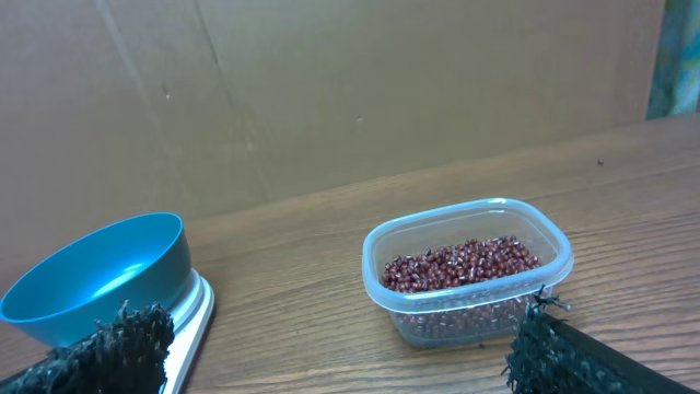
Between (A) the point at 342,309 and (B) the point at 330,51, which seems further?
(B) the point at 330,51

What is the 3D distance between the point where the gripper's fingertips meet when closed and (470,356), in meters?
0.230

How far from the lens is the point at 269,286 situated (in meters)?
0.425

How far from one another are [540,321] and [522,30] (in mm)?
561

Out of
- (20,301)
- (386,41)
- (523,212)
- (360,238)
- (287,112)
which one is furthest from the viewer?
(287,112)

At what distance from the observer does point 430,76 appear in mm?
556

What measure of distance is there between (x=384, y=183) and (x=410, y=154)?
6.7 cm

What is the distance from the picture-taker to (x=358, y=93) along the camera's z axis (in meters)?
0.567

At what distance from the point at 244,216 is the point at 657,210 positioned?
57.0 centimetres

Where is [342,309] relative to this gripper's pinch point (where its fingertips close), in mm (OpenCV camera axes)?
(-4, 81, 267)

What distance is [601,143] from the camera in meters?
0.549

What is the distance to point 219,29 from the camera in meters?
0.525

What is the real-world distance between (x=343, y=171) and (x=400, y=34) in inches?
9.31

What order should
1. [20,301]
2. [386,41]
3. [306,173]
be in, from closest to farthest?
1. [20,301]
2. [386,41]
3. [306,173]

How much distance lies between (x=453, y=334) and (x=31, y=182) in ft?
2.469

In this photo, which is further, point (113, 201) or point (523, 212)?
point (113, 201)

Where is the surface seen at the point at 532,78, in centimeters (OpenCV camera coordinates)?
(29.1, -18.4, 55.7)

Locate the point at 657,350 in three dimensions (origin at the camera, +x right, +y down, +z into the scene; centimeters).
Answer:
(22.0, 11.0, 25.0)

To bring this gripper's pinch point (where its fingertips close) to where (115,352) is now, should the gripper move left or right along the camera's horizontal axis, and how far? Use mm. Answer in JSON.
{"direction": "left", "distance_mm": 48}

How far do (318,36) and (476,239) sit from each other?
37.5cm

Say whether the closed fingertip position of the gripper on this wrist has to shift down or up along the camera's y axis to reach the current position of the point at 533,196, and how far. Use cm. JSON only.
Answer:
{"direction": "up", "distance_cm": 3.3}

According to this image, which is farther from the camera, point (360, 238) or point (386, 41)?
point (386, 41)

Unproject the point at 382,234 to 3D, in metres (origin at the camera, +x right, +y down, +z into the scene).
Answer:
(0.033, 0.037, 0.337)

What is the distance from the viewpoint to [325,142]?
1.977 feet

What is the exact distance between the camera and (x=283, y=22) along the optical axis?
1.710 ft

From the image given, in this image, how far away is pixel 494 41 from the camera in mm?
533

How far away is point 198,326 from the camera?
1.169ft
